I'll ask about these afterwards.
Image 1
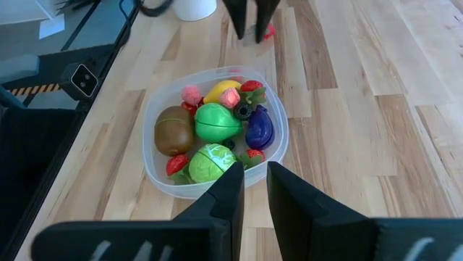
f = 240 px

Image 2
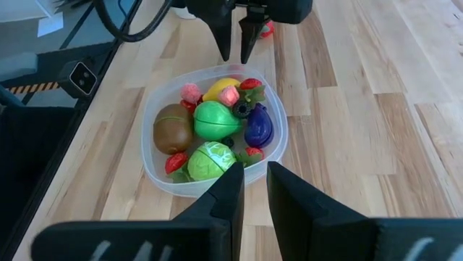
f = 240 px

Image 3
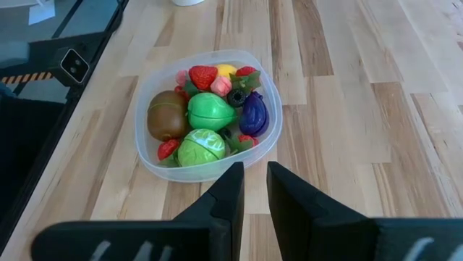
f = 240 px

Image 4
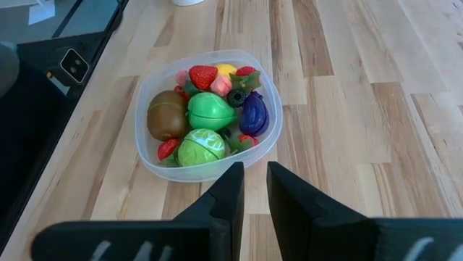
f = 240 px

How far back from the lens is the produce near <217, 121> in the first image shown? 28.1 cm.
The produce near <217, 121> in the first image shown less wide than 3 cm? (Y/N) N.
